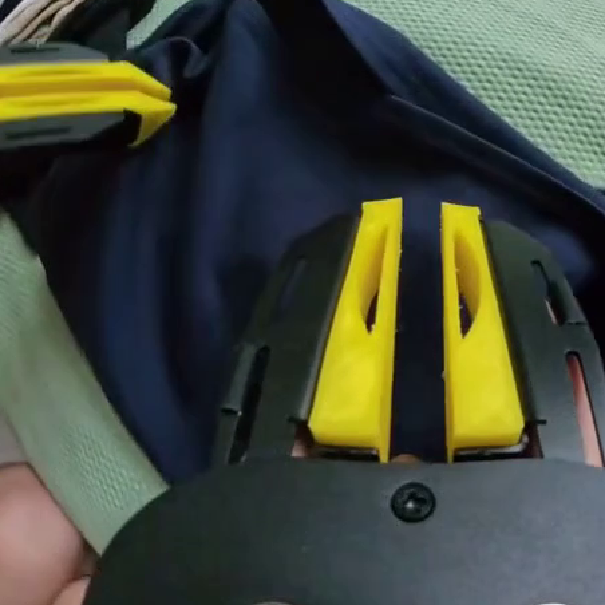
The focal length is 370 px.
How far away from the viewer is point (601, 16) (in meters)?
0.202

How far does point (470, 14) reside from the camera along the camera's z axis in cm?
23.6

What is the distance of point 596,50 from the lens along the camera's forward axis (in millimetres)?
199

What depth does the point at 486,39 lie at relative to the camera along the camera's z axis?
0.739 ft

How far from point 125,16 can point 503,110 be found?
38.9cm

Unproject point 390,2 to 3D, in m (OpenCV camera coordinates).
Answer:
(0.061, -0.266, 0.255)

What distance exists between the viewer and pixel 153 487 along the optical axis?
27.0 cm

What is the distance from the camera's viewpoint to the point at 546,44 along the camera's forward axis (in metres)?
0.212

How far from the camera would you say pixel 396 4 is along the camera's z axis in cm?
25.3

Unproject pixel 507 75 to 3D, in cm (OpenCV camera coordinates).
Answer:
(15.3, -17.5, 22.0)

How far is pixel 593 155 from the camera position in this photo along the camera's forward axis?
203 millimetres

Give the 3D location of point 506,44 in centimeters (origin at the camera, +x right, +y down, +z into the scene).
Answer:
(15.6, -20.9, 22.0)

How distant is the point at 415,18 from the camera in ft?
0.808
